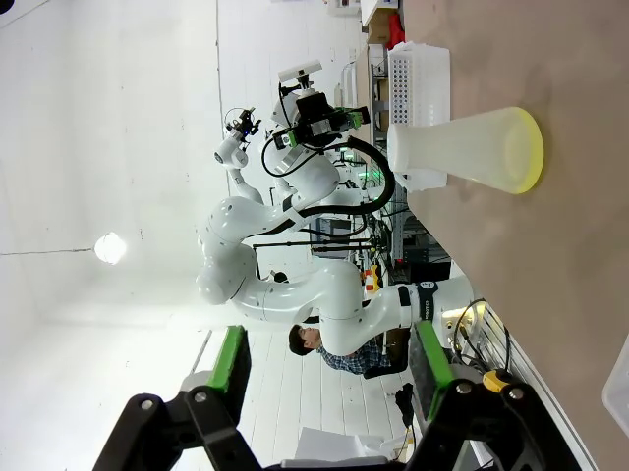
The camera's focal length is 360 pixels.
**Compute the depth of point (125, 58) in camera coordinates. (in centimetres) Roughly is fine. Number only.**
391

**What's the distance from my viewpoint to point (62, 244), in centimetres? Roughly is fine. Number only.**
422

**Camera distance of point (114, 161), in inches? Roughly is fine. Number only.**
174

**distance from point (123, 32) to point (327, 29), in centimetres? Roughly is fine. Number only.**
282

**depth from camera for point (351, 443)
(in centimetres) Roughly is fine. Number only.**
146

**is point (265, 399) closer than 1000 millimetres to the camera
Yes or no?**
no

